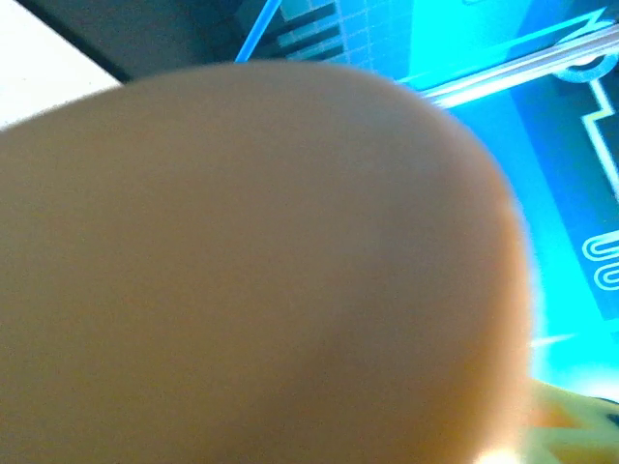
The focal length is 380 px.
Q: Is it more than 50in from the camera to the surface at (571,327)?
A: No
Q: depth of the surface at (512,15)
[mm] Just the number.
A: 594
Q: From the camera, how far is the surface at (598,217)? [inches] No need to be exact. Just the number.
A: 26
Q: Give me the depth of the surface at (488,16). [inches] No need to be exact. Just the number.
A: 23
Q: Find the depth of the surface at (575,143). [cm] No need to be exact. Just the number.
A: 69
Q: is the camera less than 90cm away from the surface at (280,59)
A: Yes
